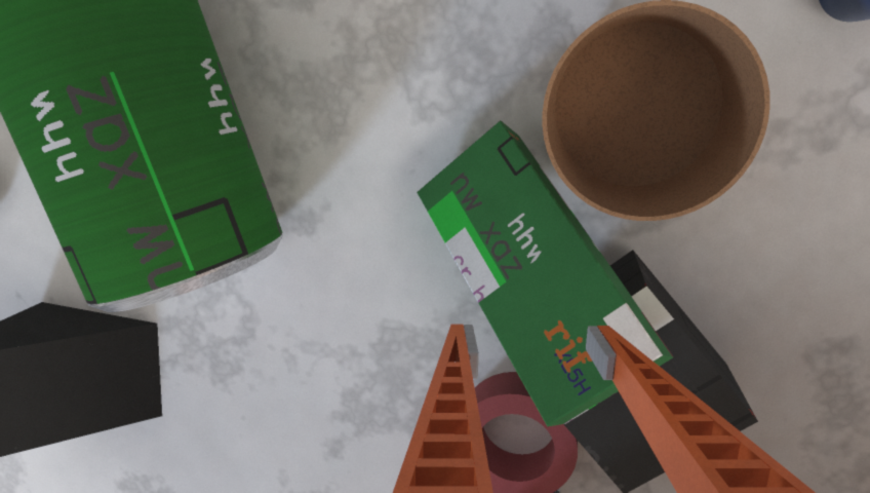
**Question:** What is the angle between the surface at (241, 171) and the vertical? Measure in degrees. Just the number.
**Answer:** 4

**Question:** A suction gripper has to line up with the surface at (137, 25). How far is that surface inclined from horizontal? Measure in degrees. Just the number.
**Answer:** 55

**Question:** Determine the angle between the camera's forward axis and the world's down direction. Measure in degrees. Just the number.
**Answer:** 20

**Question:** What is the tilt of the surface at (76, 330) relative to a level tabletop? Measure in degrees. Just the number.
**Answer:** 90

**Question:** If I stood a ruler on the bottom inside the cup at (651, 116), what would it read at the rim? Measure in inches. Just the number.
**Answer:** 1.6

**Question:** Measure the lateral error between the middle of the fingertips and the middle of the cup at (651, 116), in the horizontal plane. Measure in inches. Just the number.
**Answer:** 2.4

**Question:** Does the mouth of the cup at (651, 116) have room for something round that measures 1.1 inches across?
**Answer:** Yes

